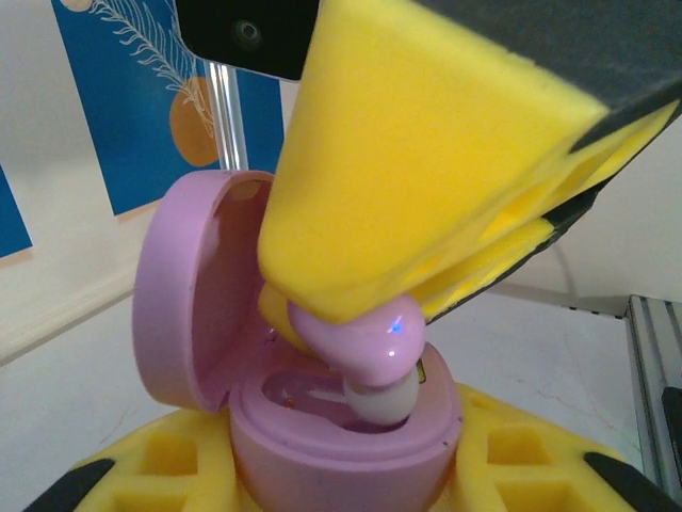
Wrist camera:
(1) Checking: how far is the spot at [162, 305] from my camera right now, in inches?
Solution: about 2.0 inches
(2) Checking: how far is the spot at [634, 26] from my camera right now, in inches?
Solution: about 1.9 inches
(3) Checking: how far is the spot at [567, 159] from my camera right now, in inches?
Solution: about 1.8 inches
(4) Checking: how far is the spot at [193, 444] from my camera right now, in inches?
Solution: about 2.6 inches
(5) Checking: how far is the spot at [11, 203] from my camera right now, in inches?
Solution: about 21.1 inches
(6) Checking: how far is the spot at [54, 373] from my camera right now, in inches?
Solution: about 20.3 inches
